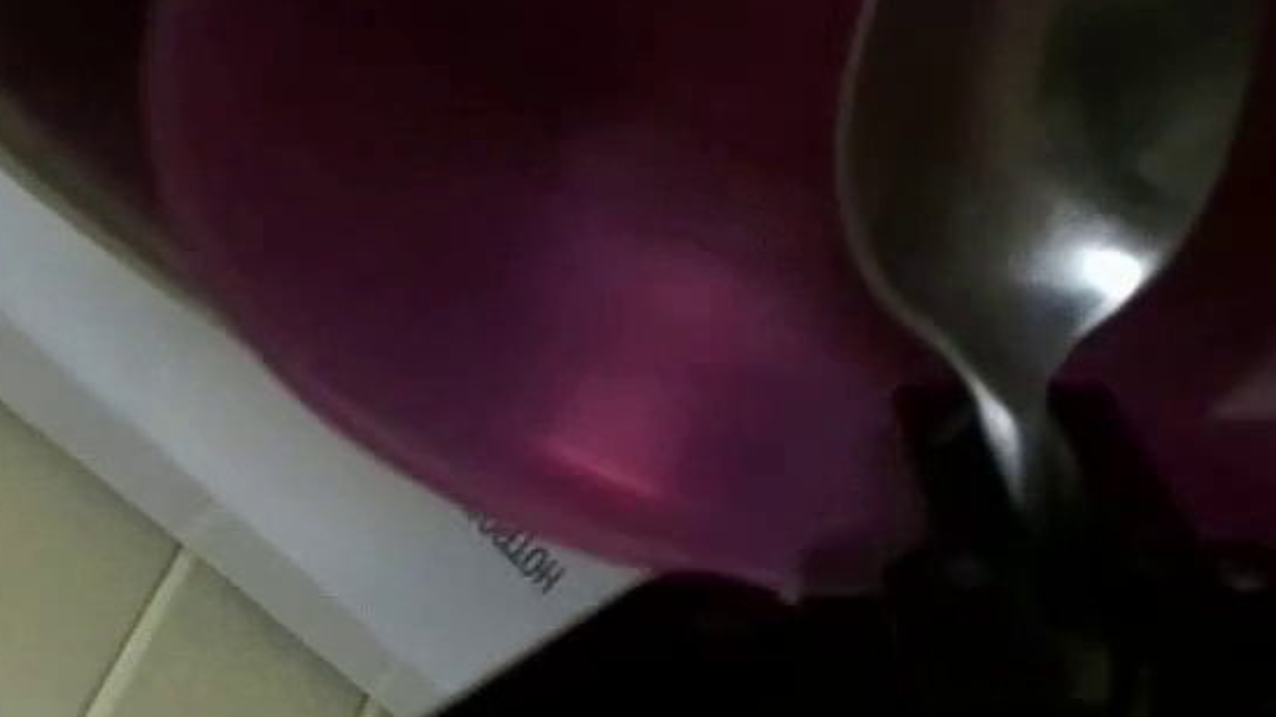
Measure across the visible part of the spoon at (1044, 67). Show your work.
Real span ≈ 3.5 cm
Edge pixels: (865, 6), (1235, 134)
Span in pixels = √((1235 − 865)² + (134 − 6)²) = 392 px
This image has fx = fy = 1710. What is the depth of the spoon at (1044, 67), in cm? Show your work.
Depth = focal length × real span ÷ span in pixels = 1710 × 3.5 ÷ 392 = 15.3 cm
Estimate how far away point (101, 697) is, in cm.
38.1
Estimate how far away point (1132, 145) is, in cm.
15.2
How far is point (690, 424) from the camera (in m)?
0.177
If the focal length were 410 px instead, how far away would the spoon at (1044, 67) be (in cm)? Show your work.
Depth = focal length × real span ÷ span in pixels = 410 × 3.5 ÷ 392 = 3.7 cm
